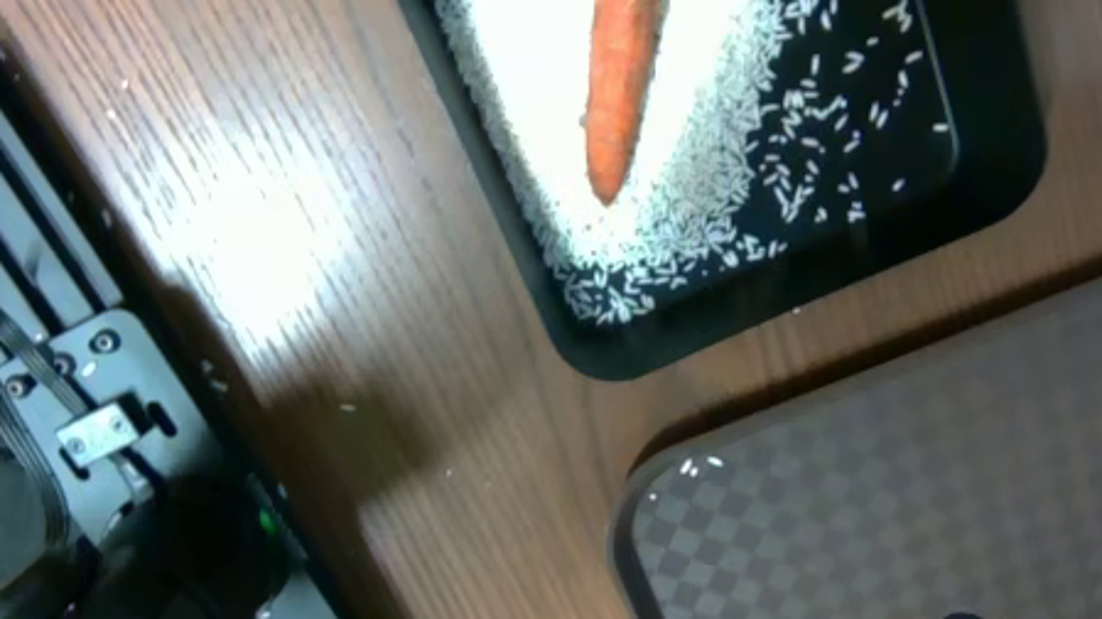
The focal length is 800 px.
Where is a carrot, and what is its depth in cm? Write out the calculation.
Position in the image: (636, 18)
Edge pixels: (589, 66), (651, 70)
Size in the image = sqrt((651 - 589)^2 + (70 - 66)^2) = 62 px
True size: about 2.2 cm
Depth = focal length * true size / size in the image = 800 * 2.2 / 62 = 28.4 cm
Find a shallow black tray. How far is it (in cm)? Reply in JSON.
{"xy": [985, 170], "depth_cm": 30.0}
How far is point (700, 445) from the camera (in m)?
0.345
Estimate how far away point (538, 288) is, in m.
0.311
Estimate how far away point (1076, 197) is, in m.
0.321
